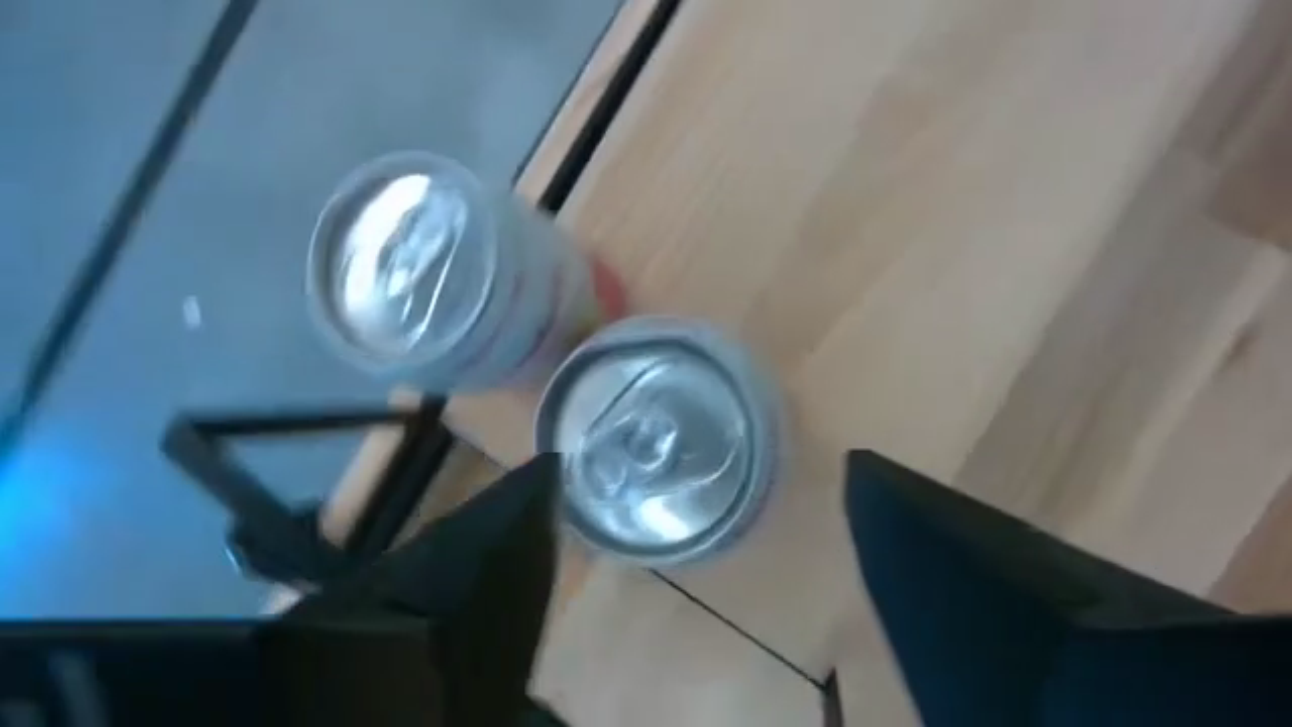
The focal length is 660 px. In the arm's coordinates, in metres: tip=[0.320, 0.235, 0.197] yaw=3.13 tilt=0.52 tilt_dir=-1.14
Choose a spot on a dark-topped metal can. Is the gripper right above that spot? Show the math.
Dark-topped metal can: at (459, 293)
Going straight down, the gripper lands at: (731, 476)
Offset right in the image ≈ -0.066 m
Offset up in the image ≈ 0.043 m
Image right, in the arm's axes = (cos(yaw), sin(yaw)) = (cos(3.13), sin(3.13)) = (-1.000, 0.012)
Image up, in the arm's axes = (-sin(yaw), cos(yaw)) = (-0.012, -1.000)
Move = offset right × image right + offset up × image up = -0.066 × (-1.000, 0.012) + 0.043 × (-0.012, -1.000) = (0.065, -0.044) m
Target = tip + move = (0.320, 0.235) + (0.065, -0.044) = (0.385, 0.191) m
Length of the move = √(0.065² + (-0.044)²) = 0.078 m
Lined up (within 0.02 m)? 0.078 ≥ 0.02, so no
